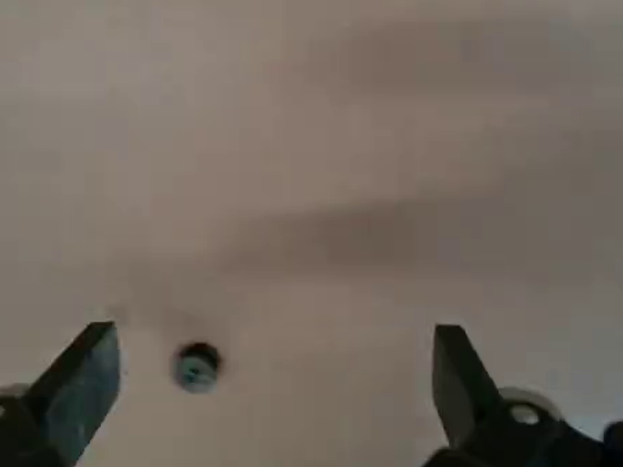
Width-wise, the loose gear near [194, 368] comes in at 2cm.
